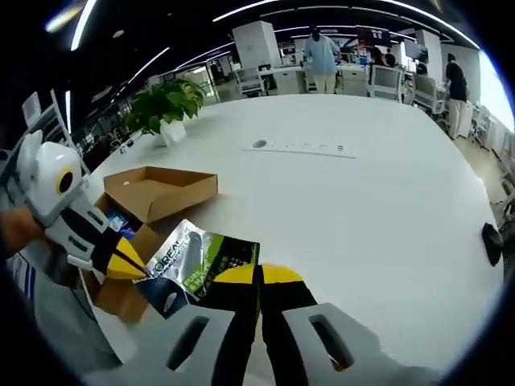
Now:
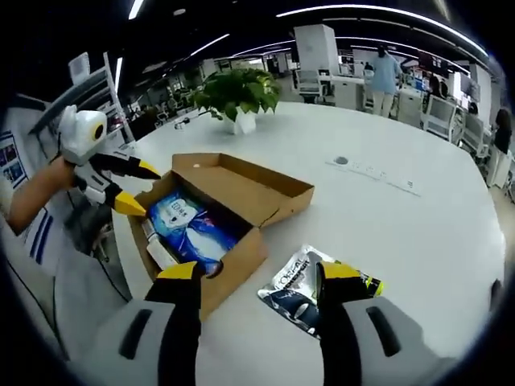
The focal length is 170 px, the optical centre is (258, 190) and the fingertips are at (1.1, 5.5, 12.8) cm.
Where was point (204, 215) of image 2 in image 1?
[127, 225]
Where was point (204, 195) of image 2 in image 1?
[122, 207]
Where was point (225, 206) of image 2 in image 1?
[130, 212]
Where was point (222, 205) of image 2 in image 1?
[129, 211]
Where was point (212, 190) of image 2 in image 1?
[128, 200]
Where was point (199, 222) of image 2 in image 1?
[123, 232]
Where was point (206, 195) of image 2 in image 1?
[121, 206]
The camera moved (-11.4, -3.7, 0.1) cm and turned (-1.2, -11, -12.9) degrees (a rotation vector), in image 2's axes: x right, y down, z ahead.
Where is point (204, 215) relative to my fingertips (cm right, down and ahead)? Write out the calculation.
Same point in image 1: (127, 225)
Lens distortion: too large to triangulate
Estimated depth ≈ 30.6 cm
Right of the camera ≈ -10.0 cm
Down from the camera ≈ 4.8 cm
Offset = (right, down, depth) − fingertips = (-10.0, 4.8, 30.6) − (1.1, 5.5, 12.8) = (-11.1, -0.7, 17.8) cm
Would the fingertips close on that exact spot? no
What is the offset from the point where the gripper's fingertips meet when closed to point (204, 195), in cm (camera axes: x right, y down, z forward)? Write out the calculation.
Same point in image 1: (122, 207)
Lens distortion: too large to triangulate
Estimated depth ≈ 28.9 cm
Right of the camera ≈ -9.4 cm
Down from the camera ≈ 0.9 cm
Offset = (right, down, depth) − fingertips = (-9.4, 0.9, 28.9) − (1.1, 5.5, 12.8) = (-10.5, -4.6, 16.1) cm
Would the fingertips close on that exact spot? no
